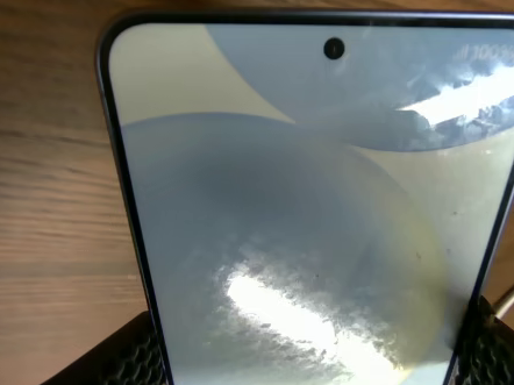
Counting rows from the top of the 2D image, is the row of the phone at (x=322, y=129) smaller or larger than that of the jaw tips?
smaller
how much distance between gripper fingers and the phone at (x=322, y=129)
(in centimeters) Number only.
5
